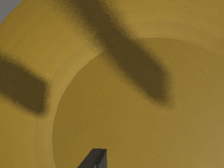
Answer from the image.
Query: Which is more close to camera, pixel (57, 128) or pixel (175, 20)?
Result: pixel (175, 20)
Query: Can you tell how far the plate at (155, 90) is from the camera in meters? Just the number.
Result: 0.141
Query: what depth is pixel (153, 74) at
(in meters) Just the number.
Result: 0.140
